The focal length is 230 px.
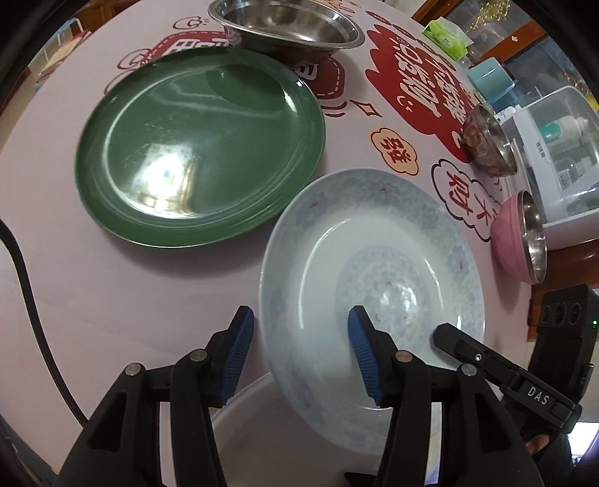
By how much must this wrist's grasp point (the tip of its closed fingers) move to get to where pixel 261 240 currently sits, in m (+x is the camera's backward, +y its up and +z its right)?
(-0.007, 0.043, -0.022)

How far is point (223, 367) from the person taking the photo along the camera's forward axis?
7.2 centimetres

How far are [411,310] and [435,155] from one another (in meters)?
0.17

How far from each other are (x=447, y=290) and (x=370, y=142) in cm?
14.0

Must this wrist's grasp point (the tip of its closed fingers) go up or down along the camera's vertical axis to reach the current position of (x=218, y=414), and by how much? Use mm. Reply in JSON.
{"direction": "down", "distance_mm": 52}

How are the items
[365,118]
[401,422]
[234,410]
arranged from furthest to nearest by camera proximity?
[365,118] > [234,410] > [401,422]

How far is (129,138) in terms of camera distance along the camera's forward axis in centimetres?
11.2

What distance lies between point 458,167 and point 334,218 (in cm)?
21.1

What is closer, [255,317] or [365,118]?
[255,317]

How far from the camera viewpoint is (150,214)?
0.369 feet

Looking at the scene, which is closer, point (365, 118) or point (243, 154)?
point (243, 154)

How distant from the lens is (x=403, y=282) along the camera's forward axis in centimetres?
14.6

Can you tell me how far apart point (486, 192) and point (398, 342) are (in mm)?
267

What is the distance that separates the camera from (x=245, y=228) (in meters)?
0.12

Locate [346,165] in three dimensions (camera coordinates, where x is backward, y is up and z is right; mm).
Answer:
(-165, 68, 37)

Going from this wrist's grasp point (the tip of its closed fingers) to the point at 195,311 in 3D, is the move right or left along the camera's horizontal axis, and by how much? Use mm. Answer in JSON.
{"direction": "left", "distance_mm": 59}

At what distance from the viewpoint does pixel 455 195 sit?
20.5 cm

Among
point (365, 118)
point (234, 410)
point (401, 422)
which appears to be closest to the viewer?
point (401, 422)

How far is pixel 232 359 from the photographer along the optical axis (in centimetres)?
8.0

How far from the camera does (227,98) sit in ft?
0.45

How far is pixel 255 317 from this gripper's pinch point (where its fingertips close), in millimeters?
25

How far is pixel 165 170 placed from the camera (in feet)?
0.39

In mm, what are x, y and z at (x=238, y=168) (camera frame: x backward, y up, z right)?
(-134, 54, -37)

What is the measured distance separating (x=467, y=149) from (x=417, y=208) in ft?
0.68

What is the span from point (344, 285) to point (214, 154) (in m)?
0.12

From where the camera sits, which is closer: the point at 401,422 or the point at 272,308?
the point at 401,422

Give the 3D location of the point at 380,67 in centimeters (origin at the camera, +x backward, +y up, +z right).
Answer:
(-21.1, 23.9, 10.6)
